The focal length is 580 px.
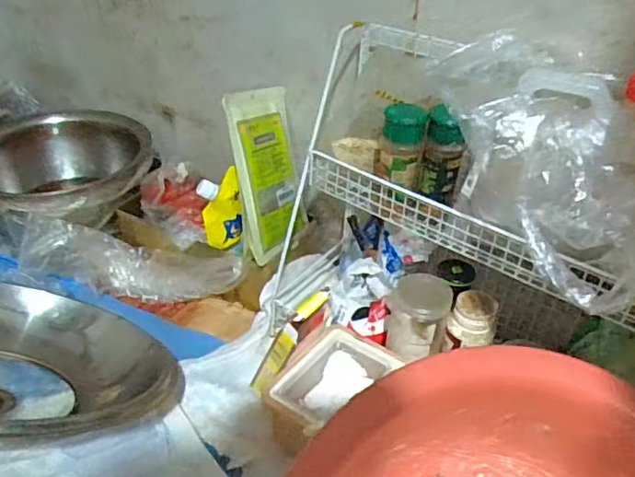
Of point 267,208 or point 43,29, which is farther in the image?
point 43,29

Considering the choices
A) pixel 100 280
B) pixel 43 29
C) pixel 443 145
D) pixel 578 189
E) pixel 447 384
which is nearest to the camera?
pixel 447 384

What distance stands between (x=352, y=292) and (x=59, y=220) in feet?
1.309

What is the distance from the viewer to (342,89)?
1.874ft

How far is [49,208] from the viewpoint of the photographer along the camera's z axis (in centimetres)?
74.5

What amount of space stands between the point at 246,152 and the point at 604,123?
374mm

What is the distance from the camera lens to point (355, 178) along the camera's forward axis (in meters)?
0.583

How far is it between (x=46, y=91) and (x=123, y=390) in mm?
808

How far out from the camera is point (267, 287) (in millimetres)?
676

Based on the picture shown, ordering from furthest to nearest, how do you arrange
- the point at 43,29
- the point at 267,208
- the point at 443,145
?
1. the point at 43,29
2. the point at 267,208
3. the point at 443,145

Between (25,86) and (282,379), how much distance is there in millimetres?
935

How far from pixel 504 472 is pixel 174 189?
0.563 meters

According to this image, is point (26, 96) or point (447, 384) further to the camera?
point (26, 96)

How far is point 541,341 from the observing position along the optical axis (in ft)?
2.142

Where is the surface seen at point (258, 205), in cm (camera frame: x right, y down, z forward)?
(-7.0, -3.8, 67.8)

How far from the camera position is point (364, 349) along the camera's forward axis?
58.5 cm

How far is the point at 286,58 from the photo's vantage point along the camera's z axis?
2.376 feet

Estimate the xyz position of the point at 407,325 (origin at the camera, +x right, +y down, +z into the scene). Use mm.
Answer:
(87, 84, 560)

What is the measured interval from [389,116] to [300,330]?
21.4cm

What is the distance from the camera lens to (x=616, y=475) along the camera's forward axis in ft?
1.166

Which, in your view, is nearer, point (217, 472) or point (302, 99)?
point (217, 472)

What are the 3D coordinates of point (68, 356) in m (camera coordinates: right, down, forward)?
(-0.249, 0.118, 0.579)

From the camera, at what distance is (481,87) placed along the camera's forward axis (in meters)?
0.478
